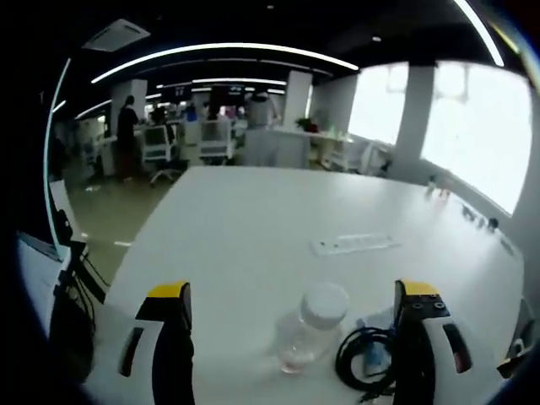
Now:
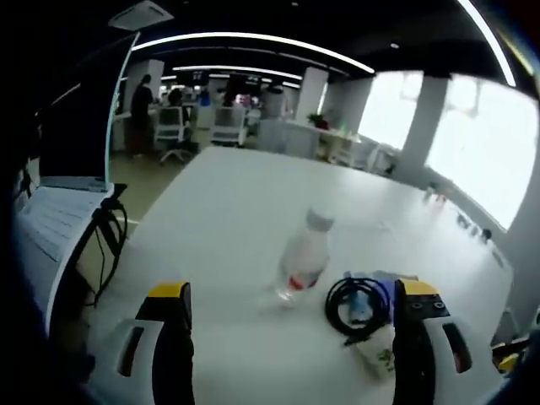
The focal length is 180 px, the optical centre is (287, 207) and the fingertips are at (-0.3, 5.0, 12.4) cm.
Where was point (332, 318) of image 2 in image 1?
[345, 375]
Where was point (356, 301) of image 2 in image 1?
[372, 352]
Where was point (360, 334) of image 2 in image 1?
[378, 388]
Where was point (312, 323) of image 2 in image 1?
[322, 384]
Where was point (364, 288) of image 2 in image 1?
[381, 336]
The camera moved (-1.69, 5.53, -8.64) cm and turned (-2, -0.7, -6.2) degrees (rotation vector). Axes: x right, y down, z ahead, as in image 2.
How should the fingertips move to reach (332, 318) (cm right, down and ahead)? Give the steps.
Same point in image 1: (345, 375)
Lens distortion: too large to triangulate
Depth ≈ 24.5 cm
Right of the camera ≈ 7.3 cm
Down from the camera ≈ 18.0 cm
Offset = (right, down, depth) - fingertips = (7.3, 18.0, 24.5) - (-0.3, 5.0, 12.4) = (7.6, 13.0, 12.1) cm
Between the fingers? no
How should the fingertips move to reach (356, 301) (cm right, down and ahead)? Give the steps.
Same point in image 1: (372, 352)
Lens distortion: too large to triangulate
Depth ≈ 27.3 cm
Right of the camera ≈ 12.3 cm
Down from the camera ≈ 16.8 cm
Offset = (right, down, depth) - fingertips = (12.3, 16.8, 27.3) - (-0.3, 5.0, 12.4) = (12.6, 11.8, 14.9) cm
Between the fingers? no
